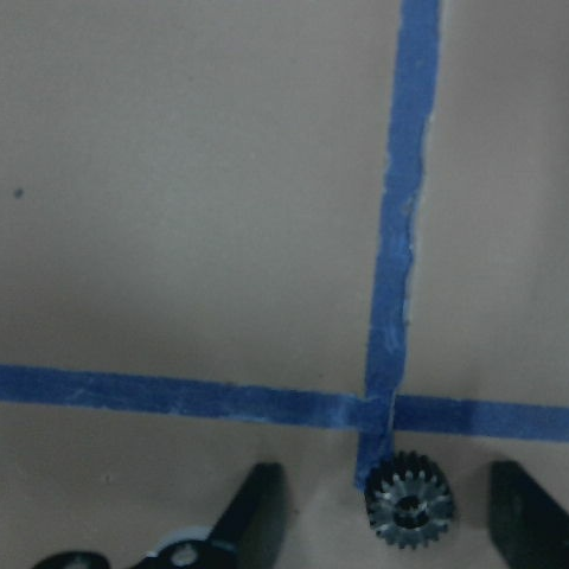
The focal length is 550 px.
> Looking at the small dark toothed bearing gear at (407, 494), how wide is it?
2.1cm.
